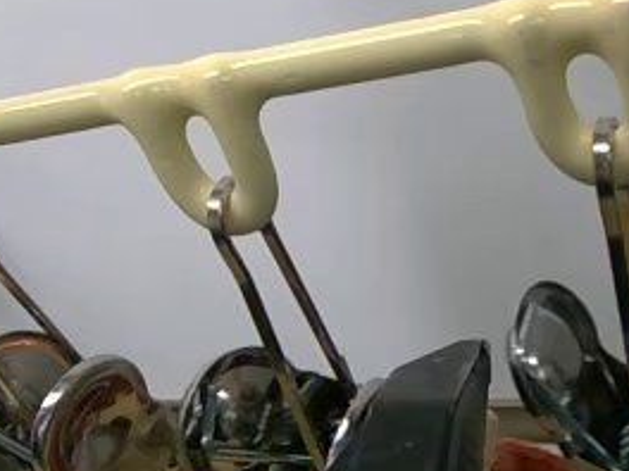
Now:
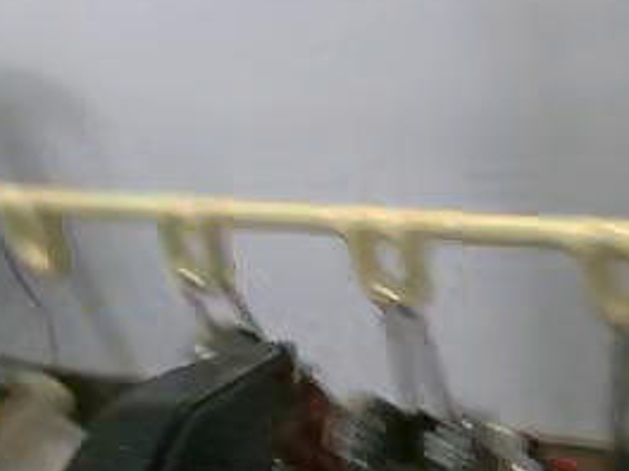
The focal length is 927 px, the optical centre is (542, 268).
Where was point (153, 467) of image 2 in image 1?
on the gripper
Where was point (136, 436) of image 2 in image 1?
on the gripper
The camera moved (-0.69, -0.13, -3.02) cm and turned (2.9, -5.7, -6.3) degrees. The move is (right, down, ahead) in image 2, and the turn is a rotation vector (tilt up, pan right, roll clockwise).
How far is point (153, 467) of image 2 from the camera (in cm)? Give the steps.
Match in image 1: it moves with the camera, so can't triangulate
Depth by eye ≈ 7.1 cm
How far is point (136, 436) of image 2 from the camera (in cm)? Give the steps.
Match in image 1: it moves with the camera, so can't triangulate
Depth by eye ≈ 7.6 cm
